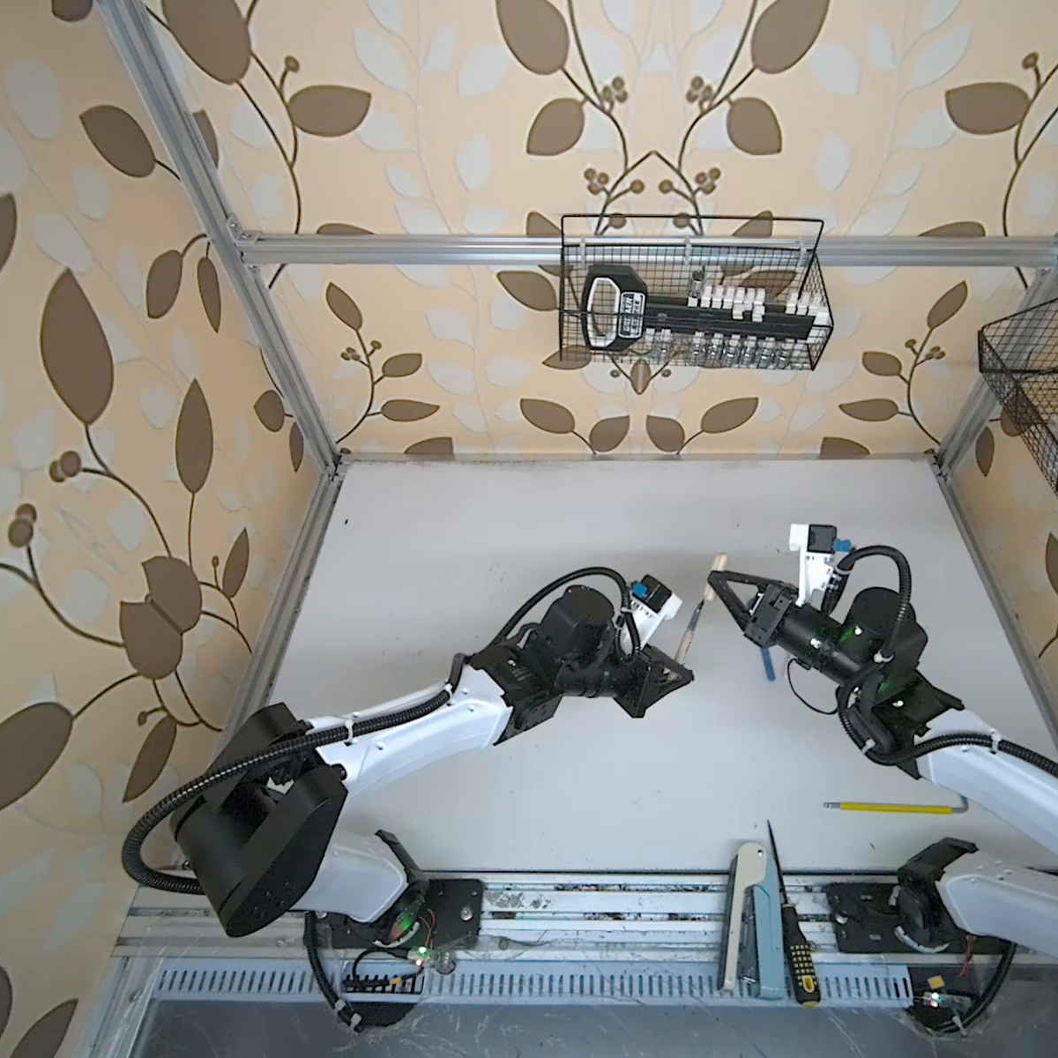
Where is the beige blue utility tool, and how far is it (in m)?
(748, 882), 0.751 m
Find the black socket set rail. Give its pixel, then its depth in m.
(719, 324), 0.835 m
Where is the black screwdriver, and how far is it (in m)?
(803, 976), 0.690 m
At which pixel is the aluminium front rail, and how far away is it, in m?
(383, 945), 0.669 m
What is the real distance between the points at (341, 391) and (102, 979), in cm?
86.1
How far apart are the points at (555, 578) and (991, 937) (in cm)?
55.0
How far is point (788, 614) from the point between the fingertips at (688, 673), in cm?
15.7
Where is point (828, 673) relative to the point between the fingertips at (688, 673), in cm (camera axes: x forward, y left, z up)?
-11.7, -12.9, 2.7
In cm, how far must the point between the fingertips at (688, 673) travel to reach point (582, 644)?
19.6
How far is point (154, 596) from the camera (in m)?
0.80
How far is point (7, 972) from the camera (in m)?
0.61
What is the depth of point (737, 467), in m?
1.21
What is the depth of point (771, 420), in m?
1.19
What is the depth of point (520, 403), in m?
1.17
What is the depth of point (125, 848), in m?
0.41
